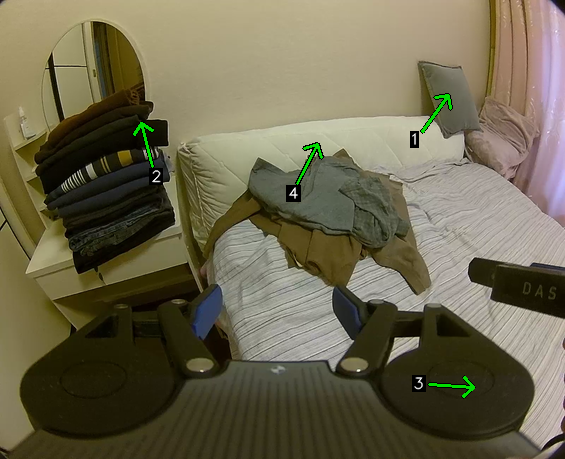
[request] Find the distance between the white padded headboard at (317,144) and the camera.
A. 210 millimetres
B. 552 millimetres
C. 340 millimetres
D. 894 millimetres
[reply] D. 894 millimetres
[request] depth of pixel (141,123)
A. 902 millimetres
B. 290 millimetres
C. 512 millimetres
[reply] C. 512 millimetres
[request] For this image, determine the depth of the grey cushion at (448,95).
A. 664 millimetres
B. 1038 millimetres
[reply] B. 1038 millimetres
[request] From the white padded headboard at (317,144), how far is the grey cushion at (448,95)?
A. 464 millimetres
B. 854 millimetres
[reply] B. 854 millimetres
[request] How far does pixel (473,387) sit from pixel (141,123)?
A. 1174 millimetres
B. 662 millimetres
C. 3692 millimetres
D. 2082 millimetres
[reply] B. 662 millimetres
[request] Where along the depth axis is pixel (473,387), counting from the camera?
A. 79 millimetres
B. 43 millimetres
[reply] B. 43 millimetres
